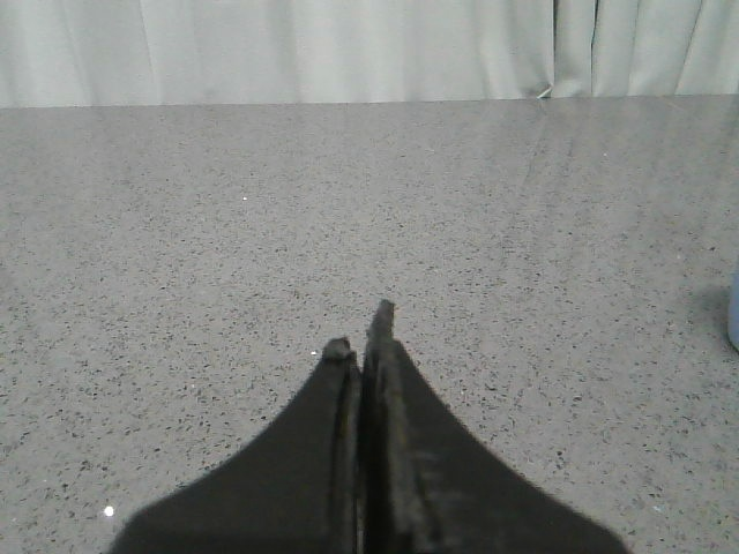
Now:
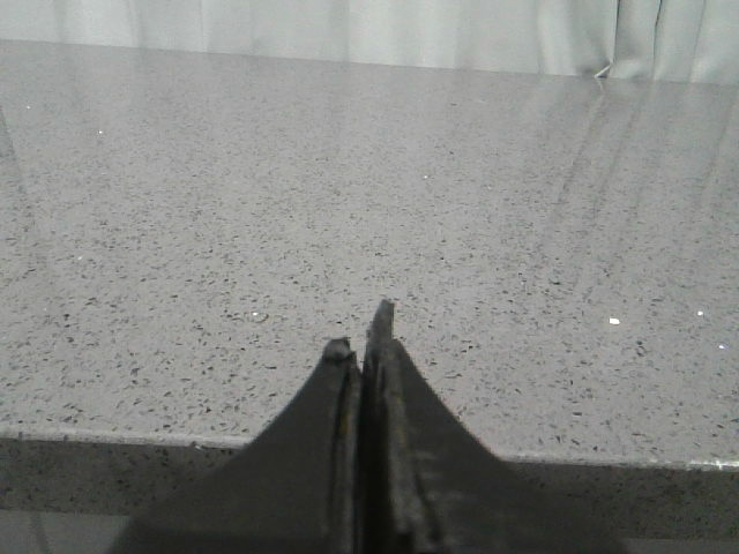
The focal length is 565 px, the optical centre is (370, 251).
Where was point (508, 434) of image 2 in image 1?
out of view
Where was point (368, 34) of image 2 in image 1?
[318, 75]
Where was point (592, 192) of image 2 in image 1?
[528, 264]
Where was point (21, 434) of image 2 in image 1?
out of view
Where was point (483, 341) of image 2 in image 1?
hidden
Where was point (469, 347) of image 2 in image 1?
hidden
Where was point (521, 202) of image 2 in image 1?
[464, 285]
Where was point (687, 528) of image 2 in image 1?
out of view
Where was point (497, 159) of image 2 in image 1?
[443, 229]
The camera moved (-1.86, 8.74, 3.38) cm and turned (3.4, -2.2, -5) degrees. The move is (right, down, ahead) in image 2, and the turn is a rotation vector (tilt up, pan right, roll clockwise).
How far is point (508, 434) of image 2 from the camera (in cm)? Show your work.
Same point in image 1: out of view, so can't triangulate
Depth ≈ 19.5 cm
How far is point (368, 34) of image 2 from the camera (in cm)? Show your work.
Same point in image 1: (318, 75)
Lens distortion: small
Without the rotation = (318, 75) rotated by (-3.4, 2.2, 5) degrees = (354, 109)
Parallax in y = 109 - 34 = 75 px
Pixels from centre = 109 - 251 = -142 px
Depth = (focal length * move down - pixels from centre * move ahead) / parallax = (565 * 8.74 - (-142) * 3.38) / 75 = (4938.1 - (-479.96)) / 75 = 5418.06 / 75 = 72.2 cm
